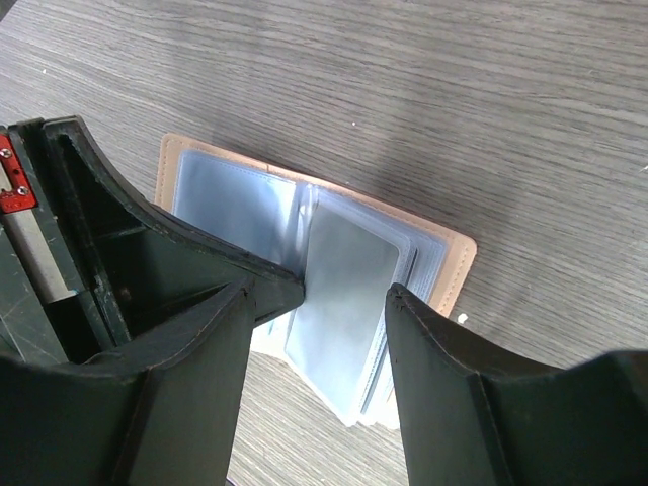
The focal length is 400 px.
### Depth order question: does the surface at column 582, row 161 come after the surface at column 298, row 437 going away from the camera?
no

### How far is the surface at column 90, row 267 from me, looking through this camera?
Looking through the camera, the surface at column 90, row 267 is about 12.3 cm away.

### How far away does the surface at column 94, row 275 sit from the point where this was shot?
The estimated depth of the surface at column 94, row 275 from the camera is 12.4 cm.

